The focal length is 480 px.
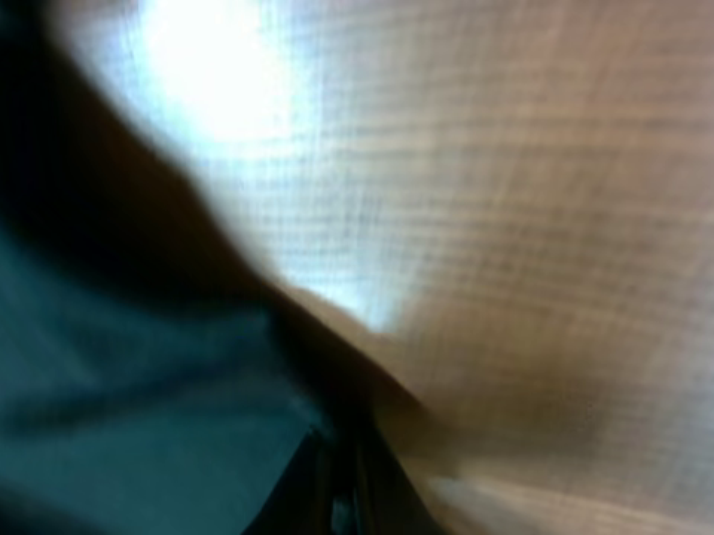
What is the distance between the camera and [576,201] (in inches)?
2.45

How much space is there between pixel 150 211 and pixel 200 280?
0.67 inches

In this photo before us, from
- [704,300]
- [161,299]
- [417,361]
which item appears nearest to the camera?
[704,300]

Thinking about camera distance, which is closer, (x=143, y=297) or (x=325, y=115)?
(x=325, y=115)

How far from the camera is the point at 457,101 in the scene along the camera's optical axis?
6.3 cm

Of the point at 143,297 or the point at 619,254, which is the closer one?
the point at 619,254

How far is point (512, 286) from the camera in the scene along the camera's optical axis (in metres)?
0.071

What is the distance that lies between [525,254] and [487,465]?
42 mm

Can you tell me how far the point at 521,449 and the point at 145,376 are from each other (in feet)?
0.295

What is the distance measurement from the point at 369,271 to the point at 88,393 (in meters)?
0.100

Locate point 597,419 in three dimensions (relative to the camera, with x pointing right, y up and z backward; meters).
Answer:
(0.037, -0.024, -0.075)

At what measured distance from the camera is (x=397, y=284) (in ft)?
0.259

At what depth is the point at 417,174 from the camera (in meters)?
0.069

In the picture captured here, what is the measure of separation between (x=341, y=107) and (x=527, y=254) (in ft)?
0.112

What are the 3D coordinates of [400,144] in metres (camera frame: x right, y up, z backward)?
(0.006, 0.017, -0.069)

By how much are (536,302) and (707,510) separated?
0.140ft

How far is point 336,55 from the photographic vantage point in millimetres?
68

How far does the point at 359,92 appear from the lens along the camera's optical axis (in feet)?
0.225

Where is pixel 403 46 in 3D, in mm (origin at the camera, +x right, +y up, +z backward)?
(6, 29, -63)

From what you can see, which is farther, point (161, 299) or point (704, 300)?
point (161, 299)

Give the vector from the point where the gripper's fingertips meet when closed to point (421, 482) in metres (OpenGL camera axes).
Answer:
(0.014, -0.008, 0.000)

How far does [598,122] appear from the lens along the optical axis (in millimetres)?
58

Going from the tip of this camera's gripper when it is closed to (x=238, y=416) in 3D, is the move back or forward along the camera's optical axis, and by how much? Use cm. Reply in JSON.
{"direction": "forward", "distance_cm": 1.8}

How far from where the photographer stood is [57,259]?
0.115 meters

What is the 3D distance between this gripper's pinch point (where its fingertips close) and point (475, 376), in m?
0.030

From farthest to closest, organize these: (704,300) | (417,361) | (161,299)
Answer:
(161,299), (417,361), (704,300)

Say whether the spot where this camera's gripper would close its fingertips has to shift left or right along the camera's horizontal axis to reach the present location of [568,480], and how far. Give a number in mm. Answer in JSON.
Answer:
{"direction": "right", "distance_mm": 37}
